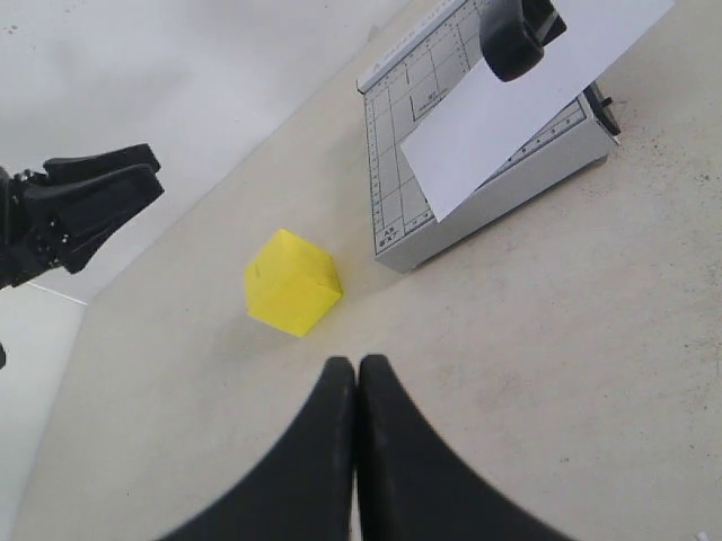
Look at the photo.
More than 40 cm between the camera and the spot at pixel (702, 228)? no
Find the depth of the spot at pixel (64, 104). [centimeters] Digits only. 73.2
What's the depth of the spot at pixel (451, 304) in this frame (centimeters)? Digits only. 39.2
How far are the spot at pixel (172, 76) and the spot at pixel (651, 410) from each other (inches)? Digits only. 25.7
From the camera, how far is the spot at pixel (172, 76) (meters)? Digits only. 0.710
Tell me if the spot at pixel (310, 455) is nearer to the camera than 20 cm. yes
